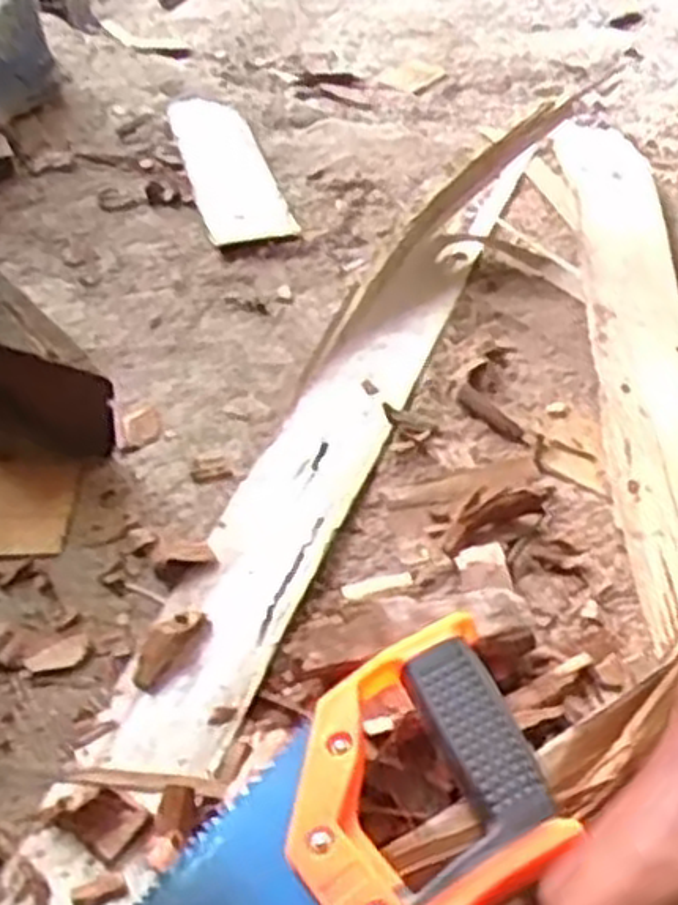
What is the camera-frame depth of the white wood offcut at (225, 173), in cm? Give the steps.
Edge pixels: (199, 98), (257, 241)
Actual size parallel to the image plane ~ 12.0 cm
Apparent size = sqrt((257 - 199)**2 + (241 - 98)**2) = 154 px
Focal length ~ 1070 px
Distance from the camera = focal length * actual size / apparent size = 1070 * 12.0 / 154 = 83.4 cm
